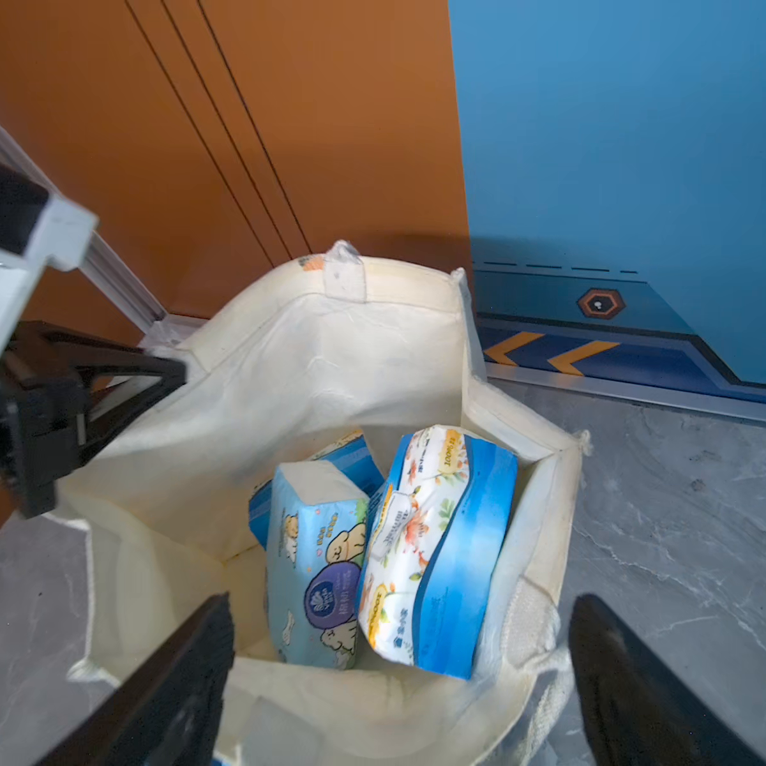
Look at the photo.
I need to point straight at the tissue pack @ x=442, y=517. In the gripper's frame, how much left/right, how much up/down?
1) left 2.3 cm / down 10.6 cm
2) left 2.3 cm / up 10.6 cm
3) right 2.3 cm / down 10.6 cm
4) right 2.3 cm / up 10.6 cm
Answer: 3
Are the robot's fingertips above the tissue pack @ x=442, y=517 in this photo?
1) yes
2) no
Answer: 2
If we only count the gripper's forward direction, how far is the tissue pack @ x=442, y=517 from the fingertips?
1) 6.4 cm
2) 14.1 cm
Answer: 2
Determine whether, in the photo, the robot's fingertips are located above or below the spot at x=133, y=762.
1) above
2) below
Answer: 1
